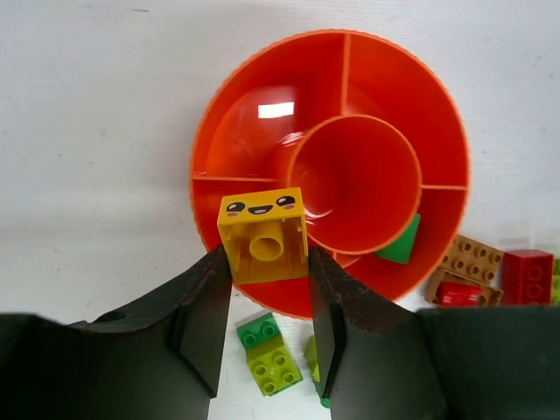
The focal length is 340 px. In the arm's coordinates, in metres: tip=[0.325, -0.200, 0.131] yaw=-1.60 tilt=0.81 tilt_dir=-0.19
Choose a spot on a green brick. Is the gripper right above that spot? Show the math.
Green brick: at (263, 328)
Spot straight below the gripper: (269, 252)
Offset right in the image ≈ 0.008 m
Offset up in the image ≈ -0.083 m
Image right, in the arm's axes = (cos(yaw), sin(yaw)) = (cos(-1.60), sin(-1.60)) = (-0.029, -1.000)
Image up, in the arm's axes = (-sin(yaw), cos(yaw)) = (1.000, -0.029)
Move = offset right · image right + offset up · image up = 0.008 · (-0.029, -1.000) + (-0.083) · (1.000, -0.029) = (-0.083, -0.006) m
Target = tip + move = (0.325, -0.200) + (-0.083, -0.006) = (0.242, -0.206) m
Distance to move = √((-0.083)² + (-0.006)²) = 0.083 m
Lined up (within 0.02 m)? 0.083 ≥ 0.02, so no
